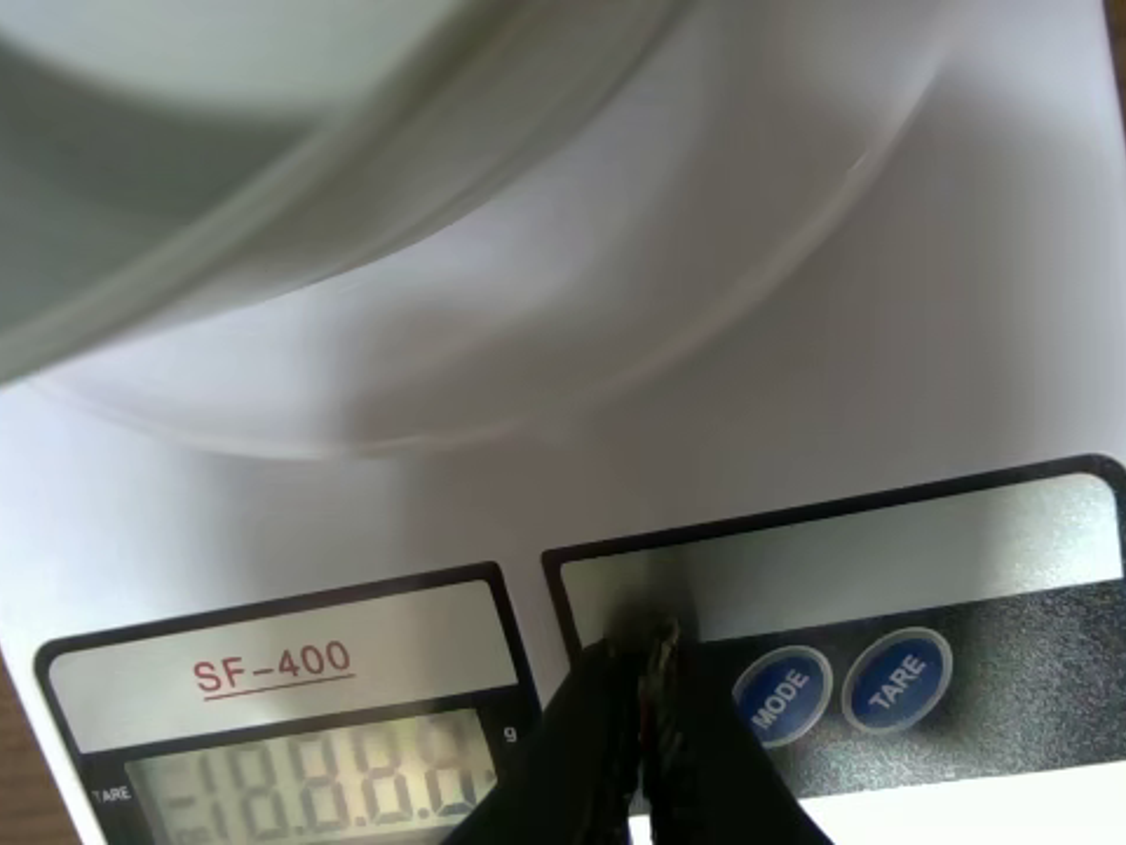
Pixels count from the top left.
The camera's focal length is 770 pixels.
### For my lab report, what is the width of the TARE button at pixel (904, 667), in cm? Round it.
1 centimetre.

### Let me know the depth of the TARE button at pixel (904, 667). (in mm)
91 millimetres.

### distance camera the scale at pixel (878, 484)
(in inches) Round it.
3 inches.

